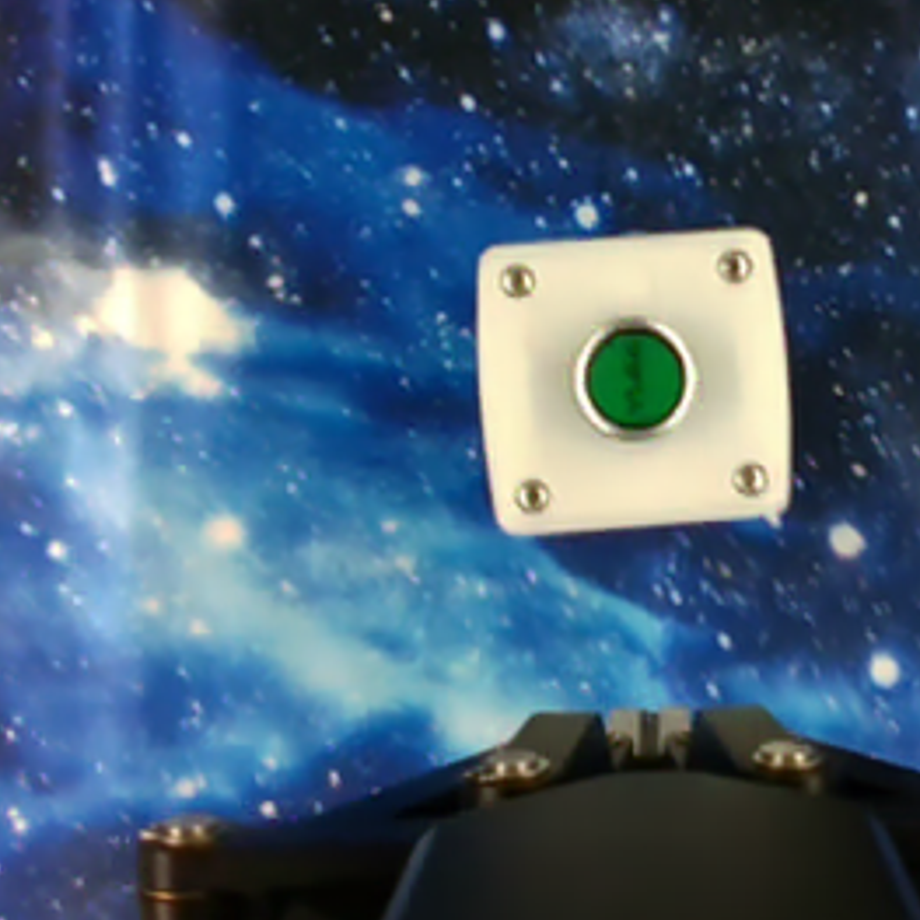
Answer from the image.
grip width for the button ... 0.025 m
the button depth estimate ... 0.366 m
